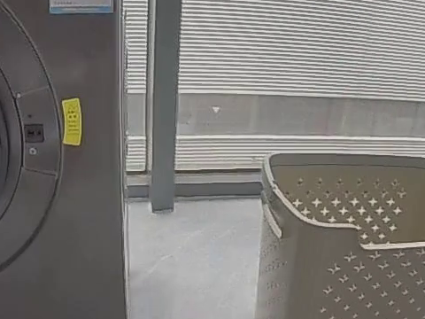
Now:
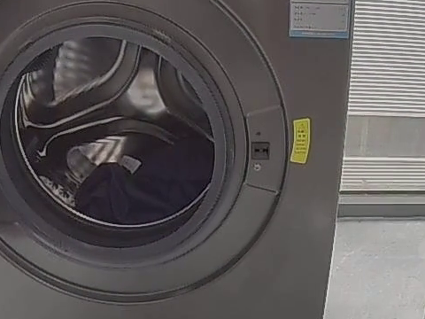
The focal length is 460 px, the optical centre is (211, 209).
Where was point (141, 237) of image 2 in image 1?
out of view
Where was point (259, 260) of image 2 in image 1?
[49, 245]
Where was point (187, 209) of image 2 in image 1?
out of view
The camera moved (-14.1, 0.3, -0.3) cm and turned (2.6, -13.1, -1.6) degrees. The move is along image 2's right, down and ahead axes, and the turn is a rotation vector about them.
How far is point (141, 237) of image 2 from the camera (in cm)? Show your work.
Match in image 1: out of view, so can't triangulate
Depth by eye ≈ 63.5 cm
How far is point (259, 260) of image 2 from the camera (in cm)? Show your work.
Match in image 1: (49, 245)
Lens distortion: too large to triangulate
Depth by eye ≈ 61.2 cm
